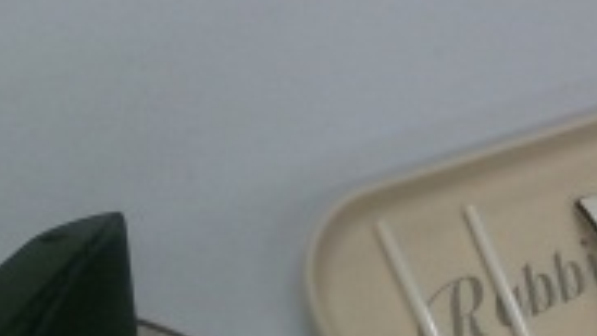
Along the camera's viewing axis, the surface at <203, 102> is 25.0 cm out.
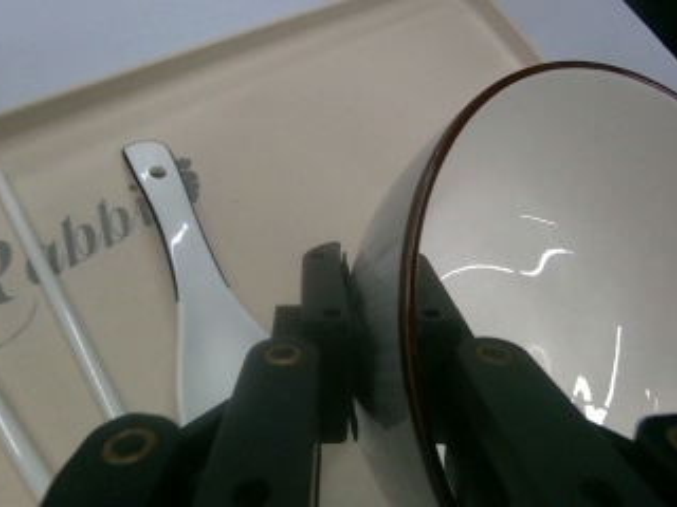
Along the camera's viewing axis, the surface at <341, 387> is 7.6 cm out.
